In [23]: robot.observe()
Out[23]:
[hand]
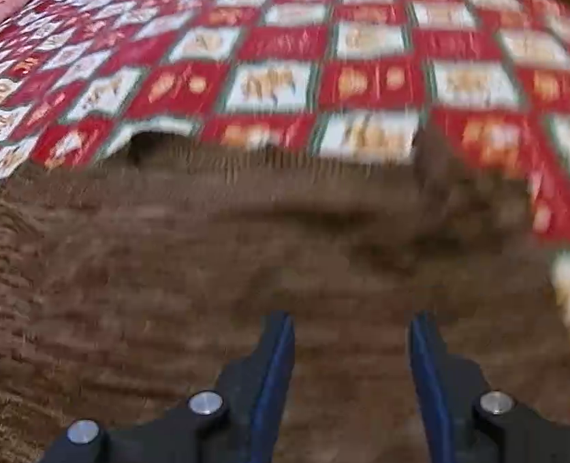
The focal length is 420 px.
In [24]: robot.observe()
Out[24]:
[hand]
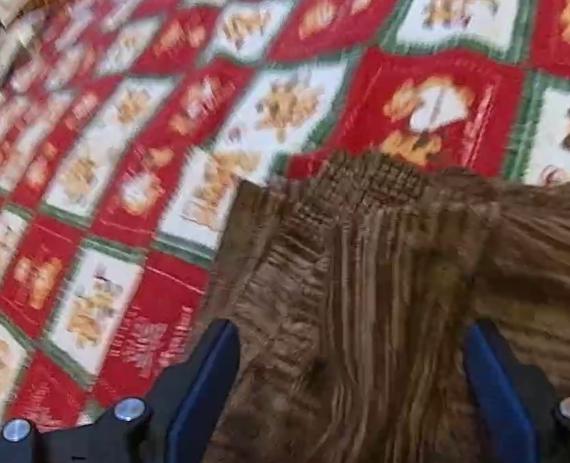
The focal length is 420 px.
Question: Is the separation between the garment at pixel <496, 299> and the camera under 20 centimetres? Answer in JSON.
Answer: {"answer": true}

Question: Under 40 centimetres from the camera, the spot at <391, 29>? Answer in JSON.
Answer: {"answer": true}

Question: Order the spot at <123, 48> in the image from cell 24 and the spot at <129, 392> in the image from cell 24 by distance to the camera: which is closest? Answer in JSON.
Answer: {"answer": "spot at <129, 392> in the image from cell 24"}

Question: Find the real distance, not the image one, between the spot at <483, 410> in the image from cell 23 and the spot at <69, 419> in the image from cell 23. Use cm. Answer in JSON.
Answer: {"answer_cm": 19.2}

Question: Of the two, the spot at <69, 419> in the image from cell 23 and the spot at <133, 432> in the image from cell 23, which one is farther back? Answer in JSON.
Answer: {"answer": "spot at <69, 419> in the image from cell 23"}

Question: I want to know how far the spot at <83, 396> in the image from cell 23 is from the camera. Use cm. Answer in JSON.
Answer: {"answer_cm": 18.1}

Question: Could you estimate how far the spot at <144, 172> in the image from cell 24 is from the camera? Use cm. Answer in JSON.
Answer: {"answer_cm": 29.4}

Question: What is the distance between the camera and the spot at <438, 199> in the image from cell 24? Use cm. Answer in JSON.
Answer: {"answer_cm": 15.3}

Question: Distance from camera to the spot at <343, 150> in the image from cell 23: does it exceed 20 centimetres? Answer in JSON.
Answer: {"answer": true}

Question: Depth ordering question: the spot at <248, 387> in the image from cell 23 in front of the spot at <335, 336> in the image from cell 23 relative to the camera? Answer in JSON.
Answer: {"answer": true}

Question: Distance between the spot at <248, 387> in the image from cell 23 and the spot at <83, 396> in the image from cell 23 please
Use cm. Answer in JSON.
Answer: {"answer_cm": 14.4}

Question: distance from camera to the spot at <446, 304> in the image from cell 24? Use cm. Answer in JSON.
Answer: {"answer_cm": 11.3}

